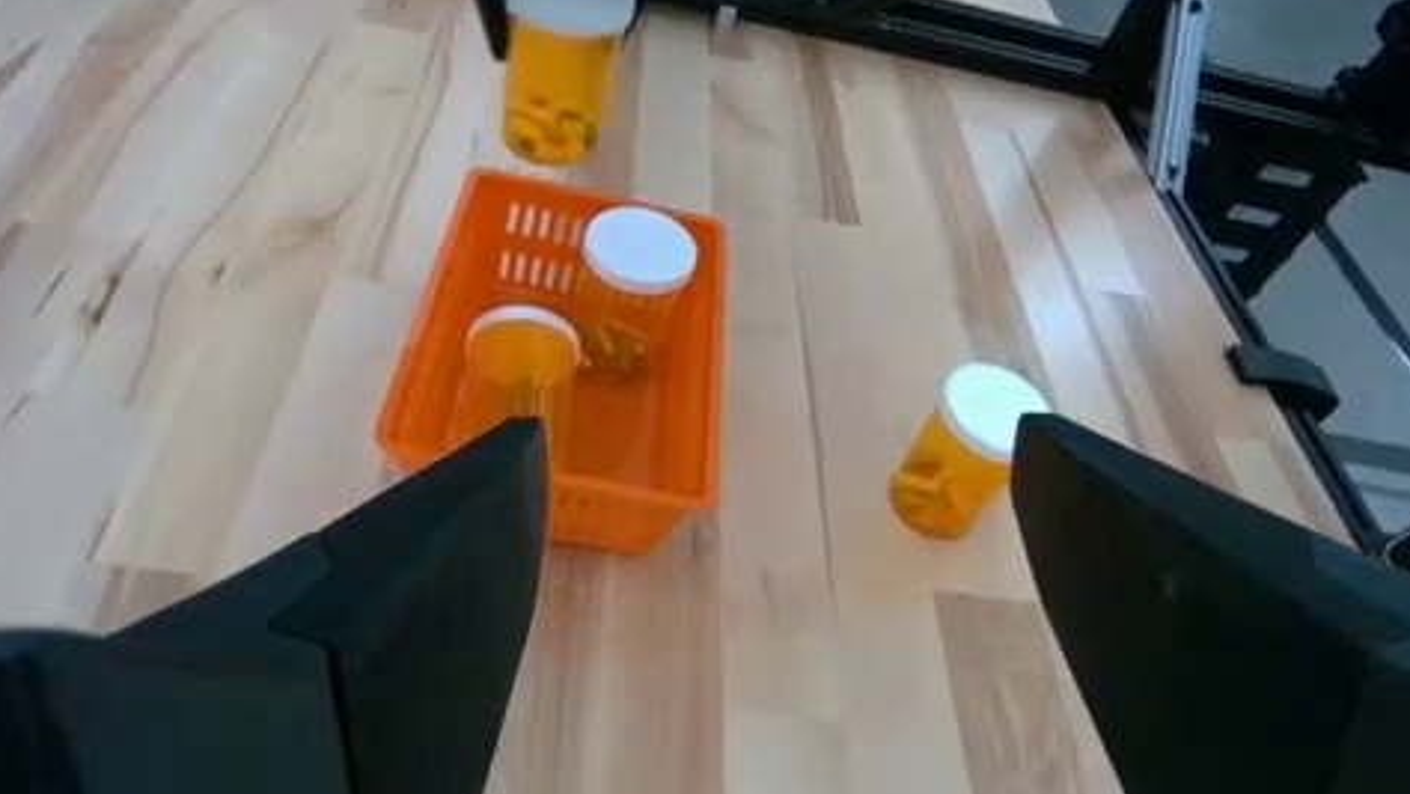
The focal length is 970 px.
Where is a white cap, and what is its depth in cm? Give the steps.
Position in the image: (641, 248)
Edges: (588, 233), (695, 269)
Span in the image = √((695 − 588)² + (269 − 233)²) = 113 px
Real span ≈ 4.5 cm
Distance from the camera = focal length × real span ÷ span in the image = 970 × 4.5 ÷ 113 = 38.6 cm
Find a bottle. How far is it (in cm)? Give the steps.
Position in the image: (956, 465)
Edges: (922, 530), (1010, 372)
Span in the image = √((1010 − 922)² + (530 − 372)²) = 181 px
Real span ≈ 7.6 cm
Distance from the camera = focal length × real span ÷ span in the image = 970 × 7.6 ÷ 181 = 40.7 cm
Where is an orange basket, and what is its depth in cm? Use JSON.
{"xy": [626, 492], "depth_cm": 31.9}
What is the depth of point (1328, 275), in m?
2.354
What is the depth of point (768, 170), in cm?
56.8
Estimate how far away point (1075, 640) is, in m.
0.092
